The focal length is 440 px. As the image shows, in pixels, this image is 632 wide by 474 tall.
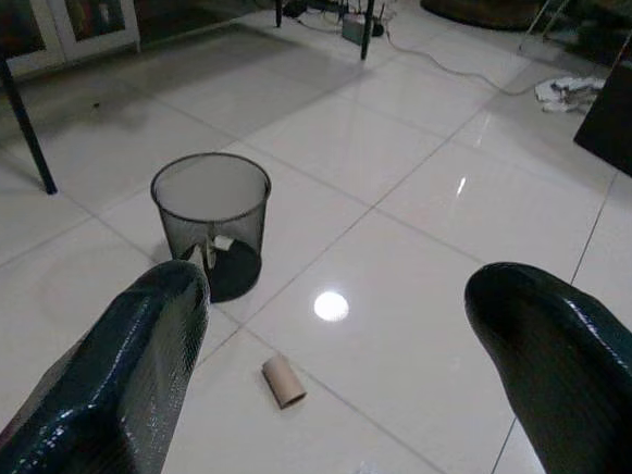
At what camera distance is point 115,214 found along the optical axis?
1.148m

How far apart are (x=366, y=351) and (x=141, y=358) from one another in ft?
2.901

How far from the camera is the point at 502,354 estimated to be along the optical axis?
0.305 feet

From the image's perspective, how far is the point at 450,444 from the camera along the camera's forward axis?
0.791 metres

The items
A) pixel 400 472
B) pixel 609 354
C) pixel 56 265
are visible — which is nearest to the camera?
pixel 609 354

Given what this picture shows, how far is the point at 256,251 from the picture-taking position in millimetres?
948

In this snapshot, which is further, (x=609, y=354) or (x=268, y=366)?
(x=268, y=366)

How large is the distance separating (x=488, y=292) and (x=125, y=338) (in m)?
0.071

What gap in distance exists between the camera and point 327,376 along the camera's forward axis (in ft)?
2.836

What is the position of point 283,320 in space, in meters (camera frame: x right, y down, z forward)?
(-0.070, 0.180, 0.952)

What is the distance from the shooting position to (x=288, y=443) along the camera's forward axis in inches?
30.21

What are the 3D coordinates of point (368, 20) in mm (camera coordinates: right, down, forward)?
(225, -936, 1921)

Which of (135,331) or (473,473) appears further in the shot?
(473,473)

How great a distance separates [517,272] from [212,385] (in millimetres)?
825

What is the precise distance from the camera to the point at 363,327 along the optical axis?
0.954m

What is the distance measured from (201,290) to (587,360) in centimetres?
7.3

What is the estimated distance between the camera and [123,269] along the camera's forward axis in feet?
3.331

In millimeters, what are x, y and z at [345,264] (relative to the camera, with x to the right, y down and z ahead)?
(71, 69, 1085)

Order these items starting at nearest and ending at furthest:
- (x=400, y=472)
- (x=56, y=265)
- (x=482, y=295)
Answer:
(x=482, y=295) → (x=400, y=472) → (x=56, y=265)

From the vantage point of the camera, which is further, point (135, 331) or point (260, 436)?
point (260, 436)

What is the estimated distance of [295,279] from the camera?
3.402ft

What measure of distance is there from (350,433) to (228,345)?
29.2cm

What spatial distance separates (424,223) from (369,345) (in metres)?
0.441
